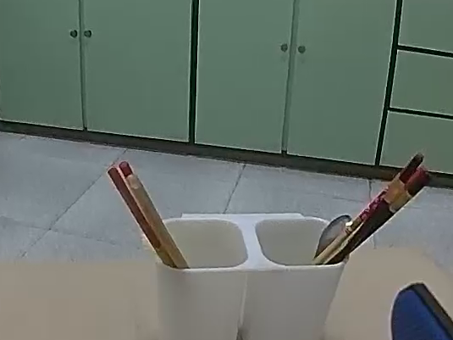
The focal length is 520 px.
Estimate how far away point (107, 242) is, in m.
1.531
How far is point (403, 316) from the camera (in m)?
0.106
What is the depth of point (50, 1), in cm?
204.3
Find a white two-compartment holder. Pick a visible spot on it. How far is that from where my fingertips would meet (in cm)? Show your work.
Where the fingertips would meet: pixel (180, 284), depth ~ 13.1 cm
White two-compartment holder: pixel (250, 275), depth ~ 38.0 cm
Ahead = object depth - fingertip depth = 38.0 - 13.1 = 24.9 cm
Right of the fingertips ~ 5.2 cm
Down from the fingertips ~ 6.0 cm
Distance = sqrt(ahead**2 + right**2 + down**2) = sqrt(24.9**2 + 5.2**2 + 6.0**2) = 26.1 cm
